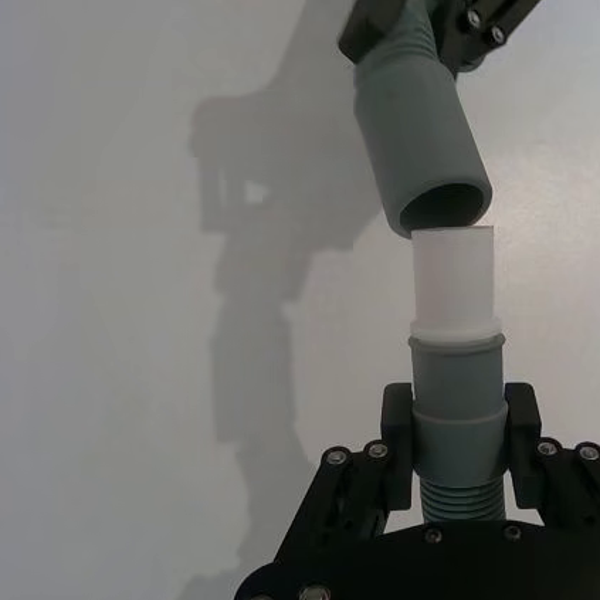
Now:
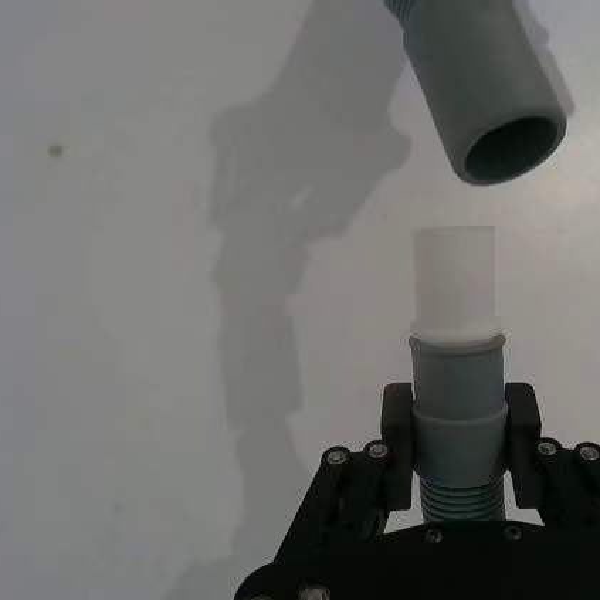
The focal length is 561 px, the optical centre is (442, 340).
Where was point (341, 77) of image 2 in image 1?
[232, 93]
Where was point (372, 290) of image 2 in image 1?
[265, 324]
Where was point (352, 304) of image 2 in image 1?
[241, 341]
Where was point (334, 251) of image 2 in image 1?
[220, 281]
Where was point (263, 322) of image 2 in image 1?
[131, 363]
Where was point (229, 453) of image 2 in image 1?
[81, 522]
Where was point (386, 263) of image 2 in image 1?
[281, 294]
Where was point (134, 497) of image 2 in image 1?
out of view
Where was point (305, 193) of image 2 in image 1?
[187, 217]
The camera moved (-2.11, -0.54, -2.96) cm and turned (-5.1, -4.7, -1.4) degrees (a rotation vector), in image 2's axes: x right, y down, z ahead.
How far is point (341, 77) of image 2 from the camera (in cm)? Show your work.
In image 1: (232, 93)
Lens distortion: small
Without the rotation = (232, 93) rotated by (5.1, 4.7, 1.4) degrees = (282, 34)
Parallax in x = 282 − 341 = -59 px
Pixels from centre = 282 − 442 = -160 px
Depth = (focal length × move right − pixels from centre × move ahead) / parallax = (561 × (-2.11) − (-160) × (-2.96)) / (-59) = (-1183.71 − 473.6) / (-59) = -1657.31 / (-59) = 28.1 cm
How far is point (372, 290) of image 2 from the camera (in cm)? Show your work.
In image 1: (265, 324)
Lens distortion: small
Without the rotation = (265, 324) rotated by (5.1, 4.7, 1.4) degrees = (314, 271)
Parallax in x = 314 − 372 = -58 px
Pixels from centre = 314 − 442 = -128 px
Depth = (focal length × move right − pixels from centre × move ahead) / parallax = (561 × (-2.11) − (-128) × (-2.96)) / (-58) = (-1183.71 − 378.88) / (-58) = -1562.59 / (-58) = 26.9 cm
